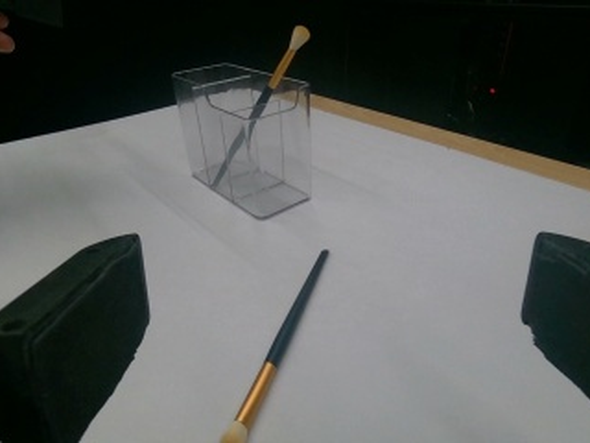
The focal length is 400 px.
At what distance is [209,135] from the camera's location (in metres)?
0.344

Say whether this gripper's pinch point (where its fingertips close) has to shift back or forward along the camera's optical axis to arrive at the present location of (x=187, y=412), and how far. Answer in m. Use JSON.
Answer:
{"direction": "forward", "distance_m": 0.079}

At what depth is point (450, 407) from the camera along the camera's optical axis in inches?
7.38

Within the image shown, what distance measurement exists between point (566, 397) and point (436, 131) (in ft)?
1.365

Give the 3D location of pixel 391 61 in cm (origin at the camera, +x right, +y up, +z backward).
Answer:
(38.9, 64.0, -159.9)

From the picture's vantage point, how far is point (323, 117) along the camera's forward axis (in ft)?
1.833

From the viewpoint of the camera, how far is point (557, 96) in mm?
1448

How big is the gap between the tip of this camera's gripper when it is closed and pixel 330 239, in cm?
19.8

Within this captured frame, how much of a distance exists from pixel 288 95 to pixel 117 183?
0.201 metres

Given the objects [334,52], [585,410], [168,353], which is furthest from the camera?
[334,52]

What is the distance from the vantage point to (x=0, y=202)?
37.6cm

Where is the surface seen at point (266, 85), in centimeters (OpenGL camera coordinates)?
(-2.4, 11.5, -34.0)

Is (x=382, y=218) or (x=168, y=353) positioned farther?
(x=382, y=218)

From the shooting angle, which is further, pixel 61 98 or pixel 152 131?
pixel 61 98

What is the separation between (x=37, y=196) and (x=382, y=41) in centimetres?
143.2

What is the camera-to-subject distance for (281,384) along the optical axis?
0.663 ft

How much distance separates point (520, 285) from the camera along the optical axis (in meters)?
0.257

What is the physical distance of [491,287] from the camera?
25.7 centimetres

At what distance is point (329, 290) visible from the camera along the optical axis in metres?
0.260

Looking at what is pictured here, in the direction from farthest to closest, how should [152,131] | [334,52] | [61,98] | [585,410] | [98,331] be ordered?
[334,52] → [61,98] → [152,131] → [585,410] → [98,331]

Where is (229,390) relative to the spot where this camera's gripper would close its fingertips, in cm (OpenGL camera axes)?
(-4.2, -7.8, -8.8)

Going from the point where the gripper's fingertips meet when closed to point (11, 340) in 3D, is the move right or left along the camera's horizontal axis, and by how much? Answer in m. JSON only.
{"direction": "left", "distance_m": 0.046}

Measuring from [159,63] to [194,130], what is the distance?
438mm

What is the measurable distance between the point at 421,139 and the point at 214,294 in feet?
1.216

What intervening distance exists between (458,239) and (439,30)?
144.6 centimetres

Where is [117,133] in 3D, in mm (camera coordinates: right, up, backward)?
(-234, 116, -528)

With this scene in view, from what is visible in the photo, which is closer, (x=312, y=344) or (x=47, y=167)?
(x=312, y=344)
